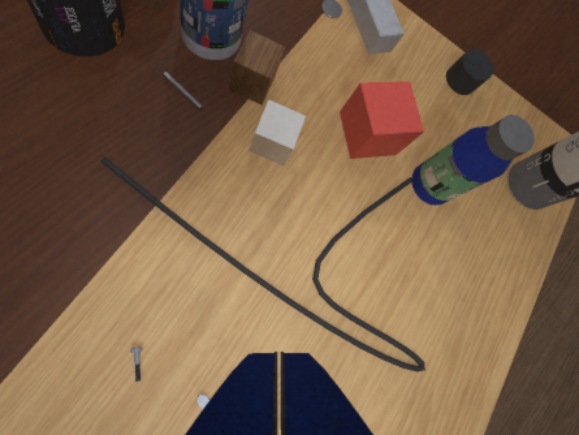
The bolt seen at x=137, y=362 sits 26.8 cm from the camera.
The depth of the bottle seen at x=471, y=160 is 30.2 cm.
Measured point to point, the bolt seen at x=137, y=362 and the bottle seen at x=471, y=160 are 29.0 cm apart.
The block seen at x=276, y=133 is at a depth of 31.3 cm.
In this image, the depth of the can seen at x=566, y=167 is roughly 33.8 cm.
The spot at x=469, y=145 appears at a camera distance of 30.3 cm.
